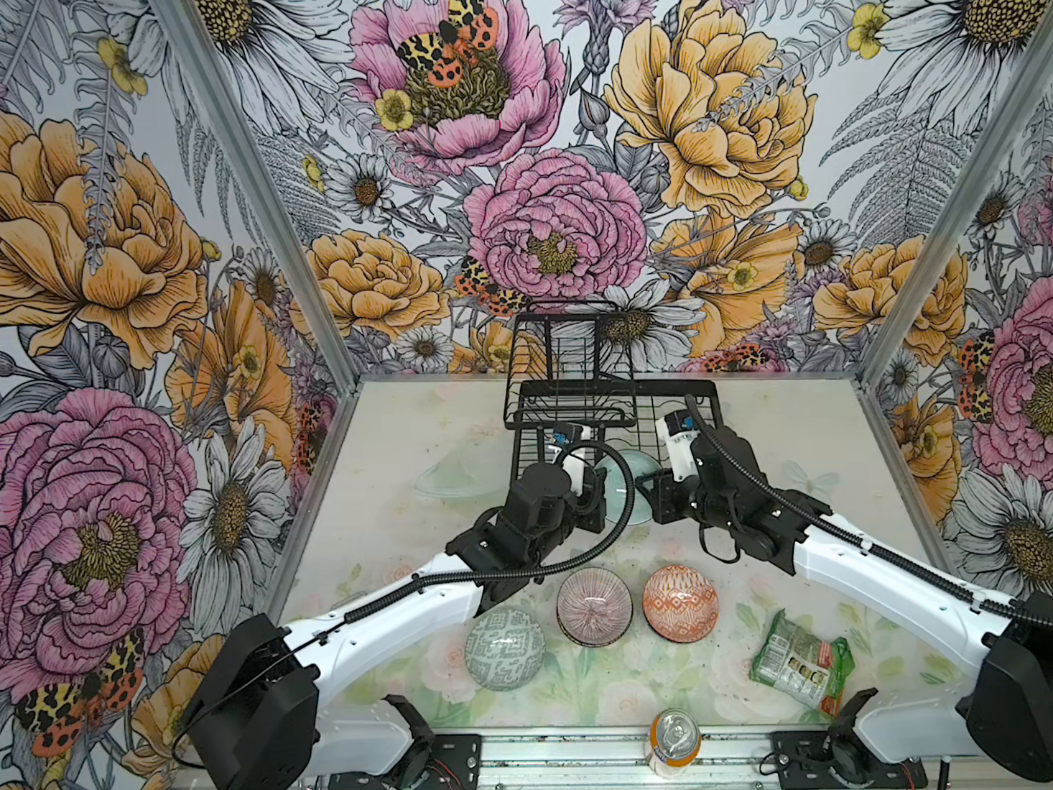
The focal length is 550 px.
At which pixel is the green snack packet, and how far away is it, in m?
(814, 671), 0.801 m
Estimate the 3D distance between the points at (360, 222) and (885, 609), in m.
1.003
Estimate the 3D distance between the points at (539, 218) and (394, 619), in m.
0.748
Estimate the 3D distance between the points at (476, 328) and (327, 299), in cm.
30.2
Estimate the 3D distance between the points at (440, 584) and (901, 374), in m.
1.062
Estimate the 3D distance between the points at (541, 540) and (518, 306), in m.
0.636
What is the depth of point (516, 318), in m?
0.997
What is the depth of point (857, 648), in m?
0.859
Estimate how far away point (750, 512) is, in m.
0.627
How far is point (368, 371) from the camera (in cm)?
126.7
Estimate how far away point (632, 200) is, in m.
0.964
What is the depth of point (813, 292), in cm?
111.7
